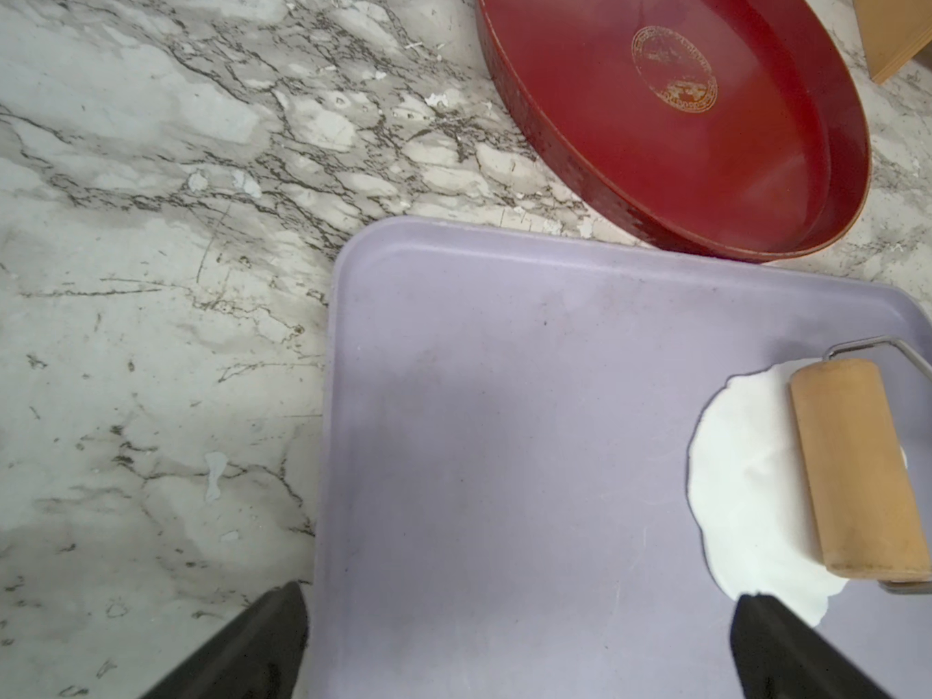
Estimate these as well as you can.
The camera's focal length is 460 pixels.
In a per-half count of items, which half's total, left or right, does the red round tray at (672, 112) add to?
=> Right
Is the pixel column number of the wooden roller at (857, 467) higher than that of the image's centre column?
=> Yes
